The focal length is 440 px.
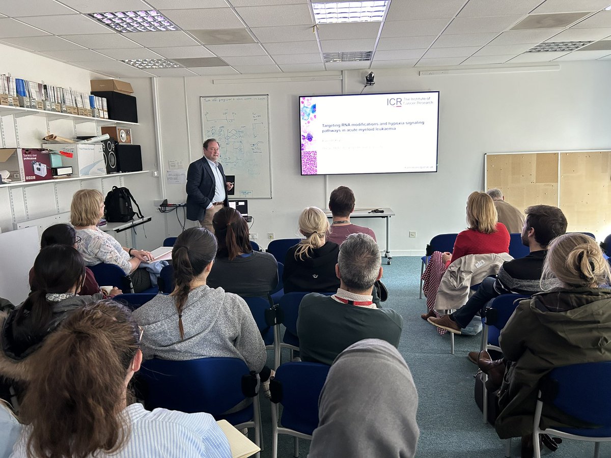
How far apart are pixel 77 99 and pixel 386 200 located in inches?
174

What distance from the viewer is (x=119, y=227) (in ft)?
18.1

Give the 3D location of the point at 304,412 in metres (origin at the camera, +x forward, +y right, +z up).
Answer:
(1.77, -0.01, -0.74)

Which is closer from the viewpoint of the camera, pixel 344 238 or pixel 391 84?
pixel 344 238

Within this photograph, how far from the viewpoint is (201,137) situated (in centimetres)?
675

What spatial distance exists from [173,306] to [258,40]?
3.65 m

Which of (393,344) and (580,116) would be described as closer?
(393,344)

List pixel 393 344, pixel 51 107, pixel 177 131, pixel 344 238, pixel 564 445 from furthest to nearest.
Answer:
pixel 177 131
pixel 51 107
pixel 344 238
pixel 564 445
pixel 393 344

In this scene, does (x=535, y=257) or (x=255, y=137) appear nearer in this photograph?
(x=535, y=257)

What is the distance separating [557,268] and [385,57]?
14.6 feet

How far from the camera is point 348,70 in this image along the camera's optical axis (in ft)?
21.0

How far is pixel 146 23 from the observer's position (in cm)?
403

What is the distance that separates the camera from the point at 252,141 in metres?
6.67

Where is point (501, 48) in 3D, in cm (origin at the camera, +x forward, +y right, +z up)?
(531, 237, 219)

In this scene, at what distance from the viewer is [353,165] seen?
661cm

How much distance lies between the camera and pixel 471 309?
2.96 meters

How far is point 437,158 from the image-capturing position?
6.53 meters

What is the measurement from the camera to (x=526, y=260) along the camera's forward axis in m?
2.60

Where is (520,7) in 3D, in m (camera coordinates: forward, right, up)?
(3.83, 1.87, 1.93)

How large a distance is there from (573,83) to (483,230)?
4.40 metres

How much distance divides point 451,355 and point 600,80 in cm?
522

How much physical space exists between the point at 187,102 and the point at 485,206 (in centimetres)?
493

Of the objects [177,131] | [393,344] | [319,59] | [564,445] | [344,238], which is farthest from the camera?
[177,131]
